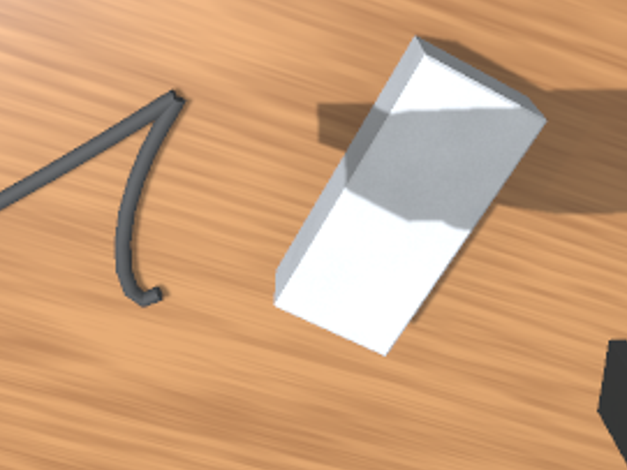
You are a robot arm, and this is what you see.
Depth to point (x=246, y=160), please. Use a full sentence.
The estimated depth of point (x=246, y=160) from the camera is 23.1 cm.
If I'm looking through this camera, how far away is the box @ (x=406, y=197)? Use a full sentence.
The distance from the camera to the box @ (x=406, y=197) is 21.3 cm.
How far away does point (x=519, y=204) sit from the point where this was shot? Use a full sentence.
The depth at point (x=519, y=204) is 23.8 cm.
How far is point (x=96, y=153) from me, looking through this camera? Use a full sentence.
Point (x=96, y=153) is at a depth of 22.5 cm.
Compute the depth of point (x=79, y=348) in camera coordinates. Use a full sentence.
Measured from the camera, point (x=79, y=348) is 25.8 cm away.
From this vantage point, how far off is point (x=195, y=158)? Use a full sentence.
Point (x=195, y=158) sits 23.0 cm from the camera.
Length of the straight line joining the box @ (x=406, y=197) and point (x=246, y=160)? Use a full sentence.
The actual distance between the box @ (x=406, y=197) and point (x=246, y=160) is close to 4.8 cm.
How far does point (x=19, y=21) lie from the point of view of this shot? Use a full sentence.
Looking through the camera, point (x=19, y=21) is about 21.3 cm away.
